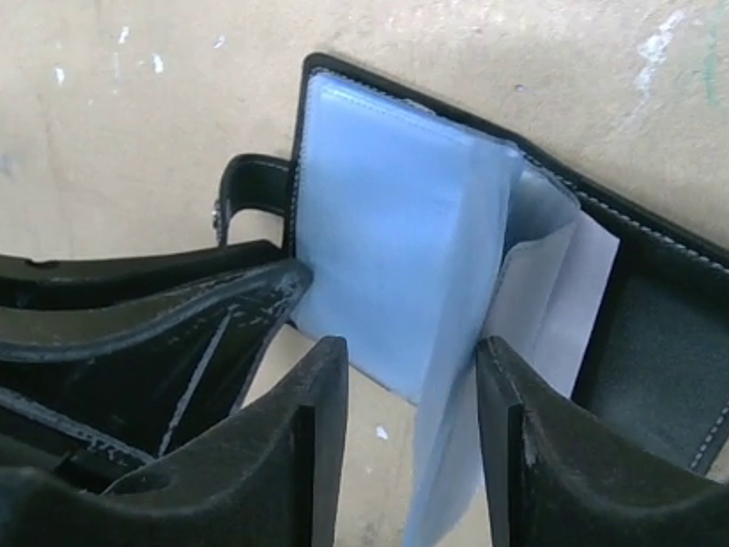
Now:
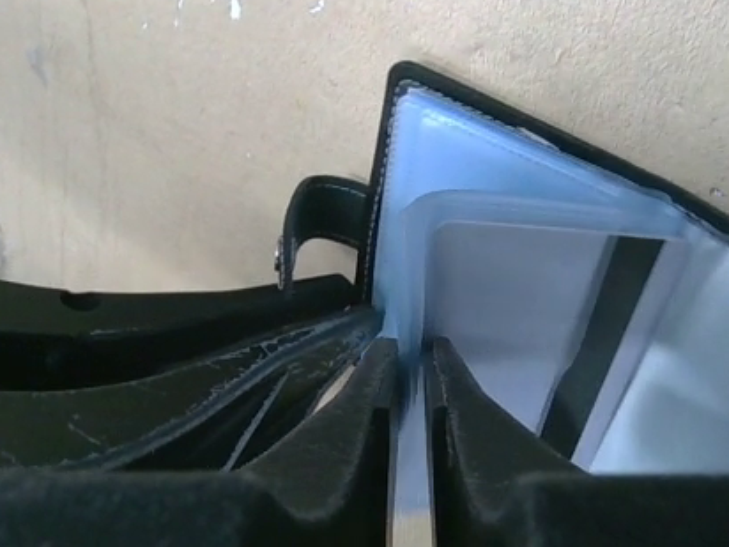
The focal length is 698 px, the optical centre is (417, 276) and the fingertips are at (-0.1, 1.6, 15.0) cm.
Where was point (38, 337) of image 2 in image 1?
[7, 280]
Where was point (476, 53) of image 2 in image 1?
[337, 40]
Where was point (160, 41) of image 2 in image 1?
[104, 111]
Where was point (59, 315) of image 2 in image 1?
[23, 270]
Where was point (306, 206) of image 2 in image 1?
[238, 179]
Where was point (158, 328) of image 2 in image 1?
[108, 277]
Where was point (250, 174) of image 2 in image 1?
[190, 200]
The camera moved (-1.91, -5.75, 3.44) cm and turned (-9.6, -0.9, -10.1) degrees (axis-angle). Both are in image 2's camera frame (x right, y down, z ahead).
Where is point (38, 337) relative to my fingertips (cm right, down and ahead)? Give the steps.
Match in image 1: (7, 280)
Lens distortion: small
Without the rotation = (7, 280) rotated by (9.6, 0.9, 10.1) degrees = (29, 91)
Parallax in y = 91 − 337 = -246 px
Pixels from centre = 91 − 276 = -185 px
Depth = (focal length × move down − pixels from centre × move ahead) / parallax = (698 × (-5.75) − (-185) × 3.44) / (-246) = (-4013.5 − (-636.4)) / (-246) = -3377.1 / (-246) = 13.7 cm
Right of the camera = (x − centre x) × depth / focal length = (38 − 417) × 13.7 / 698 = -7.4 cm
Down from the camera = (y − centre y) × depth / focal length = (337 − 276) × 13.7 / 698 = 1.2 cm
From the fingertips = (right, down, depth) − fingertips = (-7.4, 1.2, 13.7) − (-0.1, 1.6, 15.0) = (-7.3, -0.4, -1.3) cm
Would closing now pinch that exact spot? no
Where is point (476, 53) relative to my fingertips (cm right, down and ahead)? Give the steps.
Match in image 1: (337, 40)
Lens distortion: small
Without the rotation = (337, 40) rotated by (9.6, 0.9, 10.1) degrees = (399, -109)
Parallax in y = -109 − 53 = -162 px
Pixels from centre = -109 − 276 = -385 px
Depth = (focal length × move down − pixels from centre × move ahead) / parallax = (698 × (-5.75) − (-385) × 3.44) / (-162) = (-4013.5 − (-1324.4)) / (-162) = -2689.1 / (-162) = 16.6 cm
Right of the camera = (x − centre x) × depth / focal length = (476 − 417) × 16.6 / 698 = 1.4 cm
Down from the camera = (y − centre y) × depth / focal length = (53 − 276) × 16.6 / 698 = -5.3 cm
From the fingertips = (right, down, depth) − fingertips = (1.4, -5.3, 16.6) − (-0.1, 1.6, 15.0) = (1.5, -6.9, 1.6) cm
Would closing now pinch that exact spot? no
